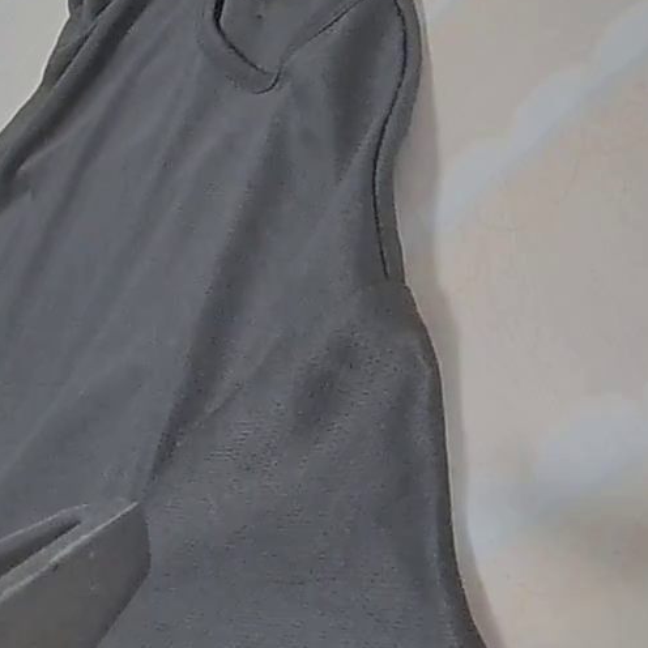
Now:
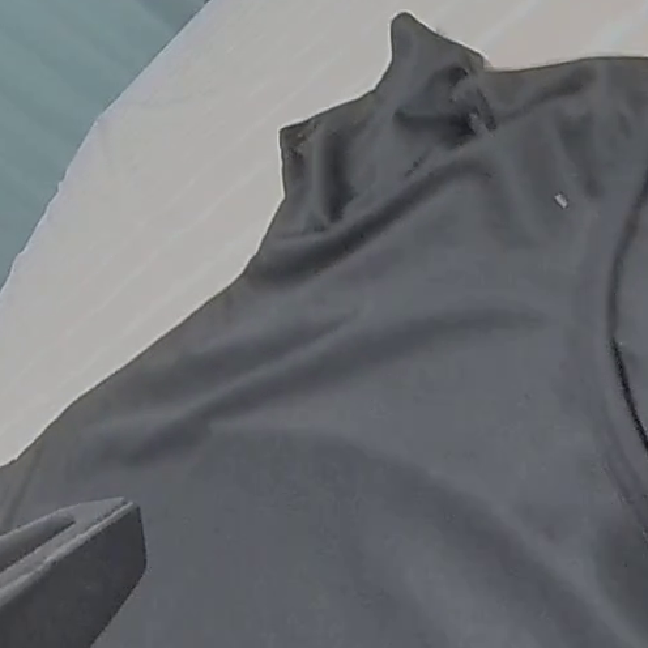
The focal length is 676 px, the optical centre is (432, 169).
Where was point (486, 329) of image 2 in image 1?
[171, 51]
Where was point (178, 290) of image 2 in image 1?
[0, 122]
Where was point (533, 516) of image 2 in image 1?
[176, 136]
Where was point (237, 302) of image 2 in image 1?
[35, 104]
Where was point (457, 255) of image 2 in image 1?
[162, 16]
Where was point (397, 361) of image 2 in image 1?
[123, 90]
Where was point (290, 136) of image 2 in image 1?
out of view
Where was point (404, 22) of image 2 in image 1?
out of view
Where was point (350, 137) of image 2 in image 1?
out of view
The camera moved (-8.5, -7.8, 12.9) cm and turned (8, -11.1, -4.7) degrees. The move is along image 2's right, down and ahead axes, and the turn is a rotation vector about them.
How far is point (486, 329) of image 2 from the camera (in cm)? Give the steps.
Same point in image 1: (171, 51)
Lens distortion: too large to triangulate
Depth by eye ≈ 23.6 cm
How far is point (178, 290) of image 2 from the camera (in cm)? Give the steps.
Same point in image 1: (0, 122)
Lens distortion: too large to triangulate
Depth by eye ≈ 47.4 cm
